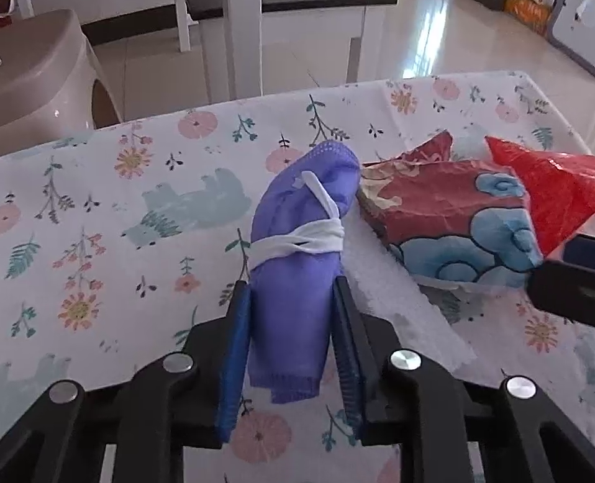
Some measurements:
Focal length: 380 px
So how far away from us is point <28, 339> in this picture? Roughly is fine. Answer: 14 cm
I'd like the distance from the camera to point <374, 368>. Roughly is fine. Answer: 8 cm
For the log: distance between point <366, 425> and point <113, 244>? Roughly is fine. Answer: 15 cm
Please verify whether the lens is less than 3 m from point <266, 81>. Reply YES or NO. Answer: YES
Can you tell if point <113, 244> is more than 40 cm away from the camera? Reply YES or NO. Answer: NO
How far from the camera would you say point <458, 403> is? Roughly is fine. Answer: 7 cm
